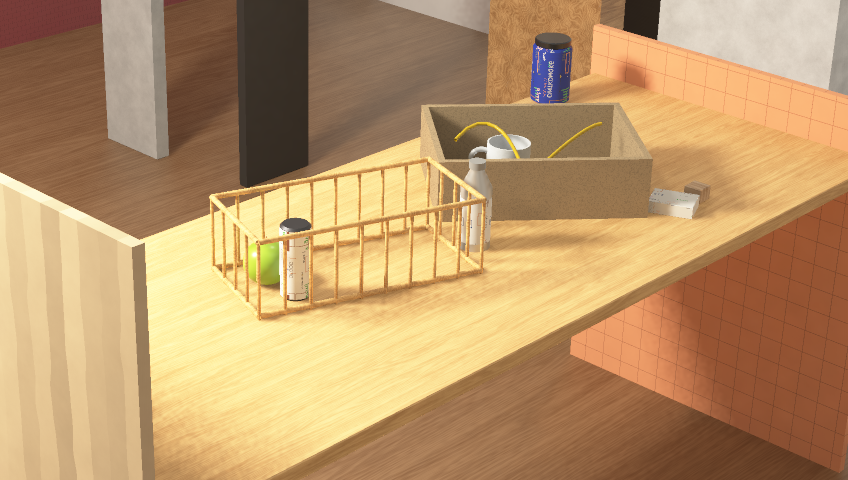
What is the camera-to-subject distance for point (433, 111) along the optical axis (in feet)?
11.293

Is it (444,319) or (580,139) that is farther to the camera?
(580,139)

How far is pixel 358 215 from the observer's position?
3.108 metres

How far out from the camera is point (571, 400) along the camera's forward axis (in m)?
4.124

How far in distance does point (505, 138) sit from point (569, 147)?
0.174 metres

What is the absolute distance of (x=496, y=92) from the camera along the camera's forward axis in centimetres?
527.3

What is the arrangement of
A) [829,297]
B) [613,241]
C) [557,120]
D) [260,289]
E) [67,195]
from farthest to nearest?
[67,195]
[829,297]
[557,120]
[613,241]
[260,289]

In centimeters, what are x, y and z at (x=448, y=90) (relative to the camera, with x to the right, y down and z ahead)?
(8.5, -52.2, 605.2)

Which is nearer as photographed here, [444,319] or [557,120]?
[444,319]

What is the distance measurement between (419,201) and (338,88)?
2.780 meters

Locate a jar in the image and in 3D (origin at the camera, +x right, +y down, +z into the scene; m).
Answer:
(551, 68), at (0.277, -0.372, 3.763)

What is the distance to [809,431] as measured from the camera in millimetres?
3889

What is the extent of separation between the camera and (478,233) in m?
3.097

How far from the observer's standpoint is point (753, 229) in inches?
127.63

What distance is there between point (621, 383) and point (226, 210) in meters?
1.590

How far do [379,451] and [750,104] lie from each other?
1121 mm

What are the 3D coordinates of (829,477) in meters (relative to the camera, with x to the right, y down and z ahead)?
(0.899, 0.527, 3.848)

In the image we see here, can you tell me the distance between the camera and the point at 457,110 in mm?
3447
